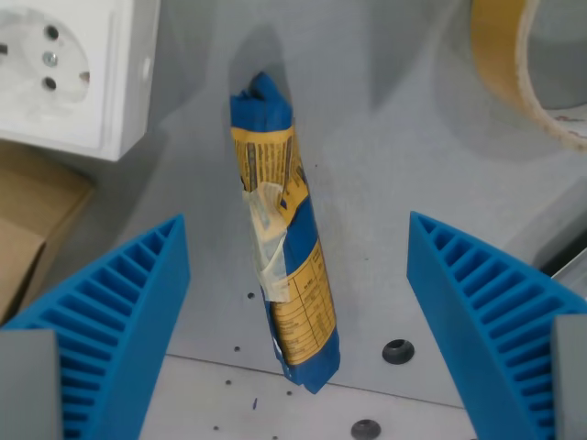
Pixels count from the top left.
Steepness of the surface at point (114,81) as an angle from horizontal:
28 deg
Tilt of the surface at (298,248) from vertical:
36 deg
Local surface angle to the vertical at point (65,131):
83 deg
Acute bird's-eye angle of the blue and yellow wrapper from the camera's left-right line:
80 deg
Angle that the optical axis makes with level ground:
64 deg
